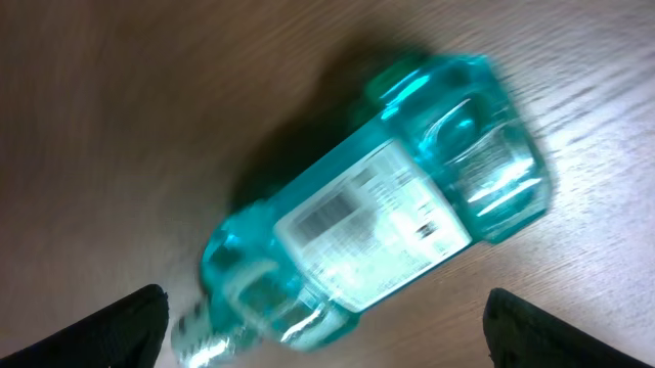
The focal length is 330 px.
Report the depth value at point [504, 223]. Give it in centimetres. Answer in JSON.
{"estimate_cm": 13.0}
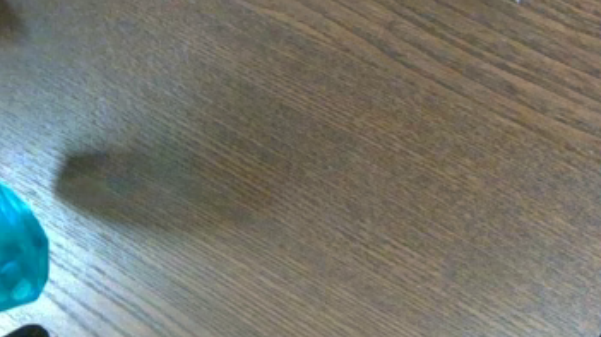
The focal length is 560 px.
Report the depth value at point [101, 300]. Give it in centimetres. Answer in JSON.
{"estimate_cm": 24.9}
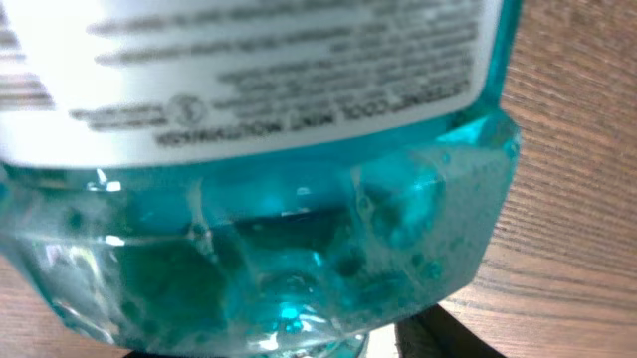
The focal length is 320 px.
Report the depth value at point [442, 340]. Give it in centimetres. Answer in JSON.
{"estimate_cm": 6.1}
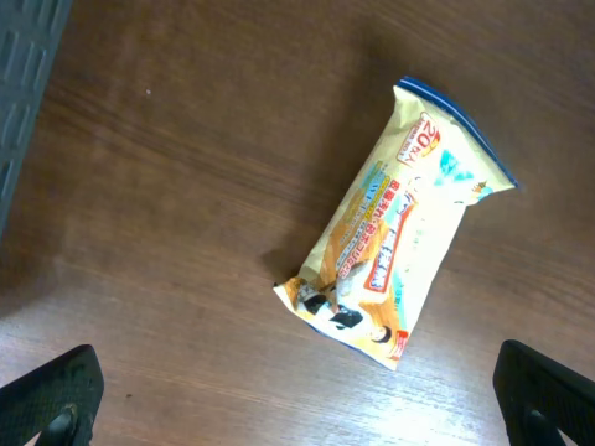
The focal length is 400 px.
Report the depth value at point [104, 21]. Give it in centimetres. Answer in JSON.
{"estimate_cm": 29.2}
